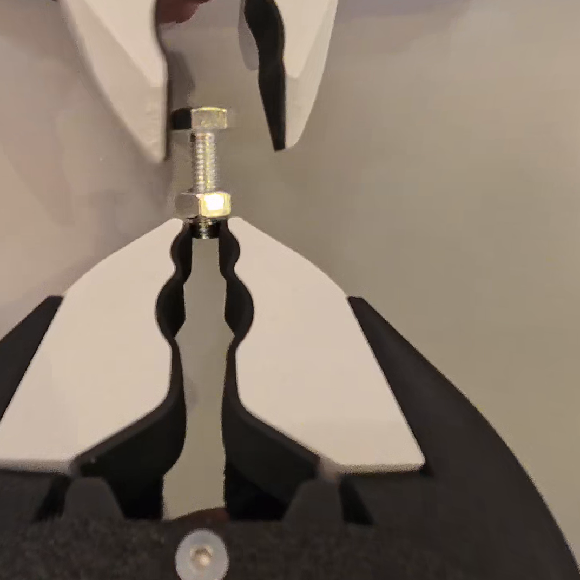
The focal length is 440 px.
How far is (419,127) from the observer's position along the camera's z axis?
0.270 m

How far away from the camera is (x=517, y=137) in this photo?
0.289 metres

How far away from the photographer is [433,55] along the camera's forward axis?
0.946ft

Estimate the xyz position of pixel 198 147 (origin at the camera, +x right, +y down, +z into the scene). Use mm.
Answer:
(-27, -41, 118)

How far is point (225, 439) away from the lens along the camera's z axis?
0.081 meters

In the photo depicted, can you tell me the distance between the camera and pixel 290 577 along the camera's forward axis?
5.1 centimetres

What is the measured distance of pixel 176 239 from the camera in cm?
11.0

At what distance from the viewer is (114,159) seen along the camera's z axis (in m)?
0.210

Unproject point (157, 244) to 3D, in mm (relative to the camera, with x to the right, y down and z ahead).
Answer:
(-35, -12, 106)

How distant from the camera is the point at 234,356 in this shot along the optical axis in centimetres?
8.1

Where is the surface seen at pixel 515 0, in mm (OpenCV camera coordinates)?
(149, -201, 322)

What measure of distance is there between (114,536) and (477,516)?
4.7cm

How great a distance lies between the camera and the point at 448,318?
24.4 centimetres
